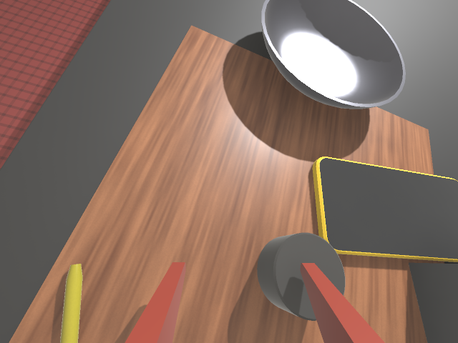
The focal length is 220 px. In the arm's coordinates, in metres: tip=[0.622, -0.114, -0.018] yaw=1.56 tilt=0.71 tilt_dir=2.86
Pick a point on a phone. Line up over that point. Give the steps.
Phone: pixel (386, 211)
Spot straight below the gripper: (231, 264)
Gap right in the picture ~ 0.125 m
Gap up in the picture ~ 0.038 m
Picture right, in the arm's axes = (cos(yaw), sin(yaw)) = (cos(1.56), sin(1.56)) = (0.011, 1.000)
Picture up, in the arm's axes = (-sin(yaw), cos(yaw)) = (-1.000, 0.011)
Move = gap right * picture right + gap up * picture up = 0.125 * (0.011, 1.000) + 0.038 * (-1.000, 0.011) = (-0.037, 0.125) m
Target = tip + move = (0.622, -0.114) + (-0.037, 0.125) = (0.585, 0.011) m
Length of the move = sqrt((-0.037)**2 + 0.125**2) = 0.130 m
Lined up before moving (within 0.02 m)? 0.130 >= 0.02, so no
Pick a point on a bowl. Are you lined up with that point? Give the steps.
Bowl: pixel (333, 52)
Spot straight below the gripper: (231, 264)
Gap right in the picture ~ 0.115 m
Gap up in the picture ~ 0.212 m
Picture right, in the arm's axes = (cos(yaw), sin(yaw)) = (cos(1.56), sin(1.56)) = (0.011, 1.000)
Picture up, in the arm's axes = (-sin(yaw), cos(yaw)) = (-1.000, 0.011)
Move = gap right * picture right + gap up * picture up = 0.115 * (0.011, 1.000) + 0.212 * (-1.000, 0.011) = (-0.211, 0.117) m
Target = tip + move = (0.622, -0.114) + (-0.211, 0.117) = (0.411, 0.003) m
Length of the move = sqrt((-0.211)**2 + 0.117**2) = 0.241 m
Lined up (within 0.02 m)? 0.241 >= 0.02, so no
